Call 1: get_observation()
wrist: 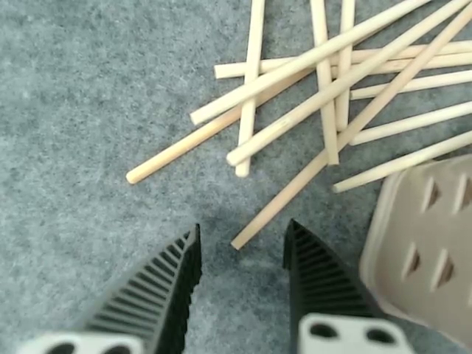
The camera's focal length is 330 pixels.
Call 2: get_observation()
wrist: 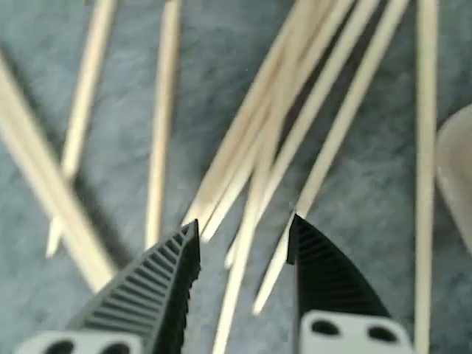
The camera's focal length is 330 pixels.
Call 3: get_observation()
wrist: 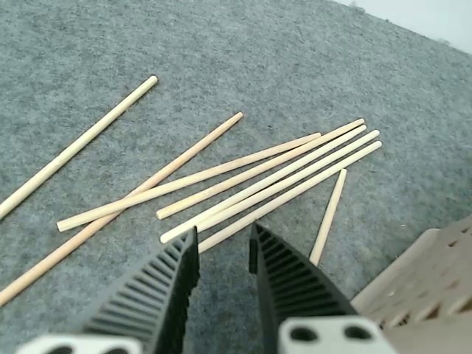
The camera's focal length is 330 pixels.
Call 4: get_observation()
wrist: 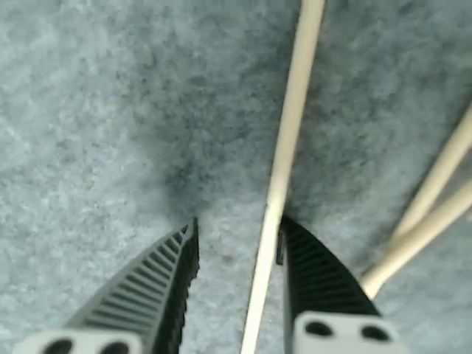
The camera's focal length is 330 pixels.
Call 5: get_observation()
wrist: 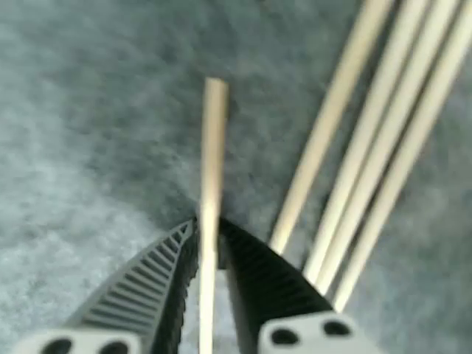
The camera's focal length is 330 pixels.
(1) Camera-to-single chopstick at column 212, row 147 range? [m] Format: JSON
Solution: {"value_m": 0.111}
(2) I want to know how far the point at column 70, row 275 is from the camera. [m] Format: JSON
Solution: {"value_m": 0.131}
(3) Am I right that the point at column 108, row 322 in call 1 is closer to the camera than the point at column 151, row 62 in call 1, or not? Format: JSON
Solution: {"value": true}
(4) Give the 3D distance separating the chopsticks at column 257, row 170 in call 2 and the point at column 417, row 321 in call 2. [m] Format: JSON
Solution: {"value_m": 0.098}
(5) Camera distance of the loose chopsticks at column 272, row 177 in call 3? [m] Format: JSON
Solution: {"value_m": 0.189}
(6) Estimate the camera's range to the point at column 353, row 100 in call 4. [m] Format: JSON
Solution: {"value_m": 0.104}
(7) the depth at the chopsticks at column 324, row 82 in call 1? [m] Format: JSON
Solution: {"value_m": 0.114}
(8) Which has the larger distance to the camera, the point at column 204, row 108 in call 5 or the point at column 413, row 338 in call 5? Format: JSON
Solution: {"value": "point at column 413, row 338 in call 5"}
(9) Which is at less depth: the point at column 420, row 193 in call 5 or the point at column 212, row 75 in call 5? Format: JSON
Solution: {"value": "point at column 212, row 75 in call 5"}
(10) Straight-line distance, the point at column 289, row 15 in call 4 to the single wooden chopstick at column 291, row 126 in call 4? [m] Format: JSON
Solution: {"value_m": 0.032}
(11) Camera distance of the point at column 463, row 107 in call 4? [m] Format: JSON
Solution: {"value_m": 0.106}
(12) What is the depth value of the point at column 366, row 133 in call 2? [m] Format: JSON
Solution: {"value_m": 0.128}
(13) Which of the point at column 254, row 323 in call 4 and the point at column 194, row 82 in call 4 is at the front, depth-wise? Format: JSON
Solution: {"value": "point at column 194, row 82 in call 4"}
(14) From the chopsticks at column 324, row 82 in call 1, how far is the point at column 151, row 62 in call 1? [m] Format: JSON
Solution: {"value_m": 0.062}
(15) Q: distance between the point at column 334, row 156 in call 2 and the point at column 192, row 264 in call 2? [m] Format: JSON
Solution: {"value_m": 0.068}
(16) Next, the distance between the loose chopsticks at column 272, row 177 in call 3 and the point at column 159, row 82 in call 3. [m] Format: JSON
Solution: {"value_m": 0.093}
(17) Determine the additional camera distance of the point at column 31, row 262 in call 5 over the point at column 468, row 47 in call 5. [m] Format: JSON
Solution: {"value_m": 0.024}
